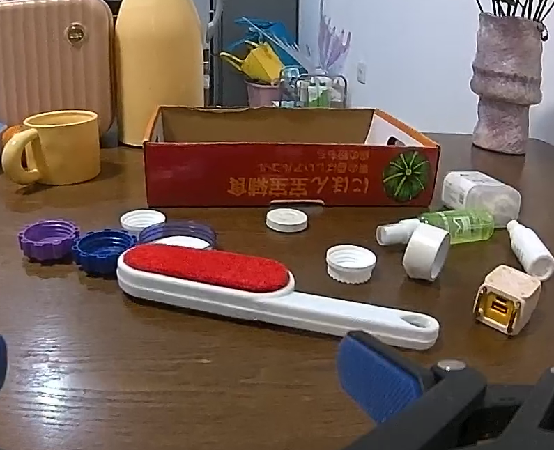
Compute the norm of the vector from point (8, 35) to point (150, 14). I need it in m. A rough figure will do. Digits only.
Answer: 0.22
Compute the norm of the vector from point (156, 159) to point (113, 419). I need it in m. A rough figure will do. Digits only.
Answer: 0.32
Compute the norm of the vector from point (458, 25) to point (349, 88). I need it in m. A rough figure will do. Digits only.
Answer: 1.00
What distance separates point (458, 25) from the camera? I need it in m. A rough figure will do. Digits only.
Answer: 1.40
